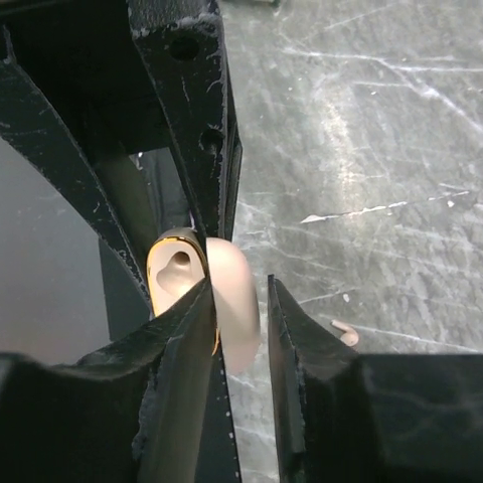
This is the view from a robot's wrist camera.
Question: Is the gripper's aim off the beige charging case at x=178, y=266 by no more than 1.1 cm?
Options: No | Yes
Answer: No

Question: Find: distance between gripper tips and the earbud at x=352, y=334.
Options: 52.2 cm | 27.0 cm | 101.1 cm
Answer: 27.0 cm

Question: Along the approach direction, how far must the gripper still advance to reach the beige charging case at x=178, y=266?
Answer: 0.9 cm

